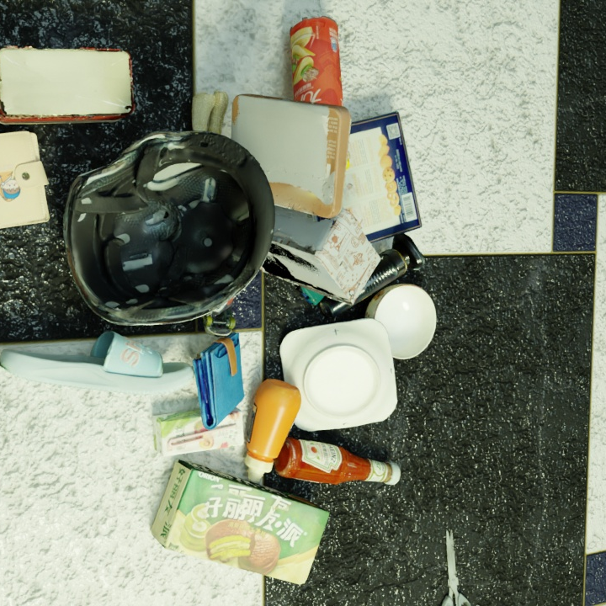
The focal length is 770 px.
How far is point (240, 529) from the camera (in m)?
1.07
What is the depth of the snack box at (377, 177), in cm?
114.2
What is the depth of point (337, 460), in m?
1.13
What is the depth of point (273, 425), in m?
1.08
